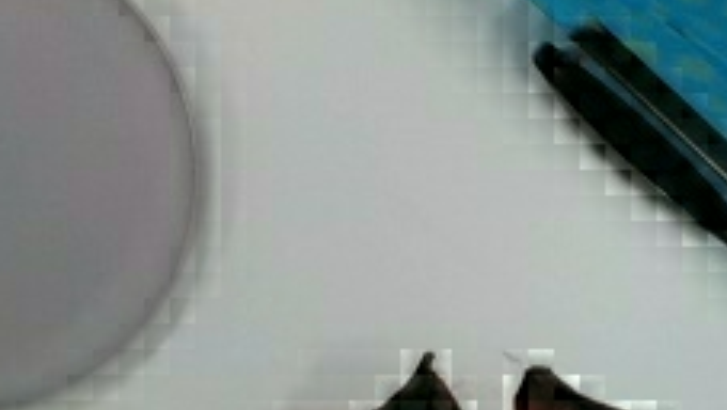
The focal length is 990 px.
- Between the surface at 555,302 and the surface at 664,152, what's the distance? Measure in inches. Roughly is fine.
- 4 in
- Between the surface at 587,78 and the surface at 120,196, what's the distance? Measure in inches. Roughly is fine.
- 9 in
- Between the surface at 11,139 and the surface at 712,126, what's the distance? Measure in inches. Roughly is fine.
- 14 in
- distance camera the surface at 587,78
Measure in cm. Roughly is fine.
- 50 cm
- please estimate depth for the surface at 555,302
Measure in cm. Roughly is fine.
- 51 cm
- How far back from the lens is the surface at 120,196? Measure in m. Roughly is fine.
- 0.48 m
